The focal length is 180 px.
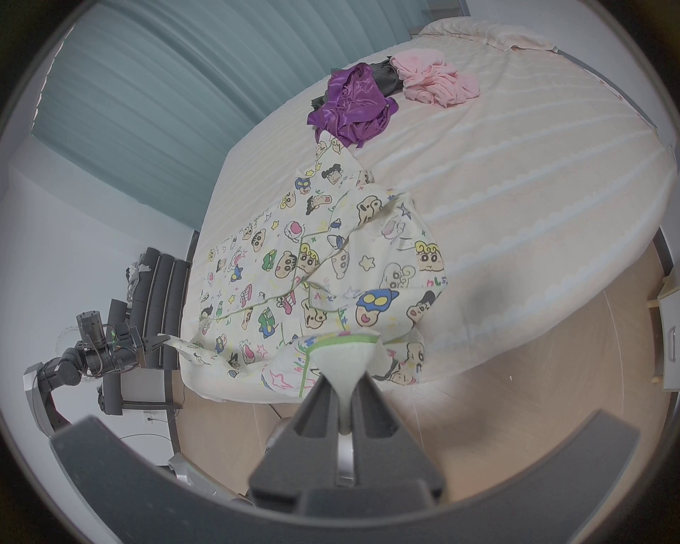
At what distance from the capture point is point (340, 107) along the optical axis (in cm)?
35.0

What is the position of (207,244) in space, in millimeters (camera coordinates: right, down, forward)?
(-507, -108, 602)

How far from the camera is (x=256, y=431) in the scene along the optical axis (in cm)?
71.2

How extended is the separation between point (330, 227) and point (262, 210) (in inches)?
9.91

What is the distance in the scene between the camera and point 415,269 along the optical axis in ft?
0.71

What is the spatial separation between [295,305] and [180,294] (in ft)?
6.81

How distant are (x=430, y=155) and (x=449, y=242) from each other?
0.17 meters

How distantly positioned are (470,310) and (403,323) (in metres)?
0.08

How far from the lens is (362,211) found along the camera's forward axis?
26.9 centimetres

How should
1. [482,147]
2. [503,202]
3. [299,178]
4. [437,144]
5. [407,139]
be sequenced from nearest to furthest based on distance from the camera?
[503,202]
[482,147]
[437,144]
[407,139]
[299,178]

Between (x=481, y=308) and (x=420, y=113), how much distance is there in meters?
0.41

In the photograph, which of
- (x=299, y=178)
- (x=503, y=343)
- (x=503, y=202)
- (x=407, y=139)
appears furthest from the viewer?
(x=299, y=178)

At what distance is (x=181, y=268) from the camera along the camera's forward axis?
5.472 ft

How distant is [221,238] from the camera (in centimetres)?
53.5

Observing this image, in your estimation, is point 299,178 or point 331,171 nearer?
point 331,171

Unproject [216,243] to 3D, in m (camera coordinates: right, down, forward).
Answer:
(-0.418, -0.098, 0.547)

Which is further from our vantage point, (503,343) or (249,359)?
(249,359)

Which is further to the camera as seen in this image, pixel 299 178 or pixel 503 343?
pixel 299 178

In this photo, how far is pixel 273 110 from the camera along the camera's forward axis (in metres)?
1.10

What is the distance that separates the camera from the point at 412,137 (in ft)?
0.96

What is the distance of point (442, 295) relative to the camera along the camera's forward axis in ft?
0.64

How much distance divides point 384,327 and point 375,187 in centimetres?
19.9

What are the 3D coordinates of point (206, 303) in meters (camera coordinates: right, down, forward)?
(-0.379, 0.089, 0.446)
